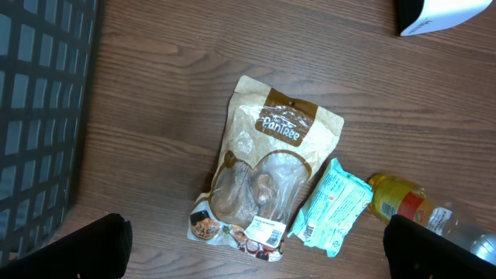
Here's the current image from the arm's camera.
Suppose the teal packet @ (339, 198) is moved to where the white barcode scanner now sits. Which way does it go in the image, right or left? Answer: Right
From the wrist camera's view, on which side of the gripper, left or right, could another object sit without sharing the white barcode scanner's side? Answer: Left
If you swept your eyes up from the bottom edge of the picture, which of the teal packet @ (339, 198) or the brown snack pouch would you come to first? Answer: The teal packet
If the image is read out row by row starting from the top, is the white barcode scanner reached after the teal packet @ (339, 198)? Answer: No
